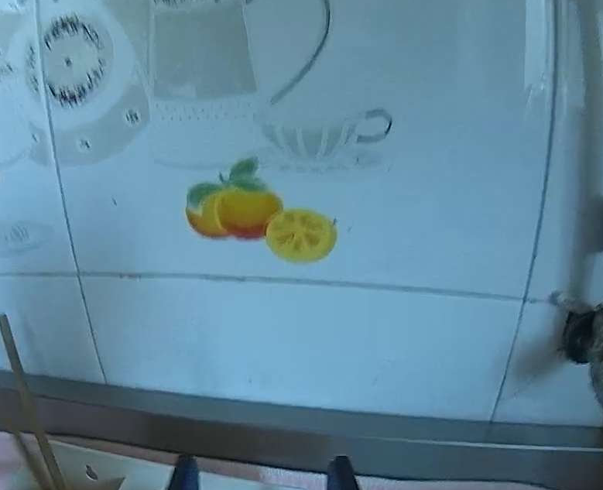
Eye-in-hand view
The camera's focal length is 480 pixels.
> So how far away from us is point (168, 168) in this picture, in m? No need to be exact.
0.30 meters
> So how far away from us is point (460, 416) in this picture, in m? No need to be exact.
0.34 meters
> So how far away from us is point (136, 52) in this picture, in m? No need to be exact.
0.28 meters
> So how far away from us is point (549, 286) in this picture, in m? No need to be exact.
0.29 meters
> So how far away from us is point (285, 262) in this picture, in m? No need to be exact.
0.32 meters
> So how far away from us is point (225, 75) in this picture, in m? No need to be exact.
0.28 meters
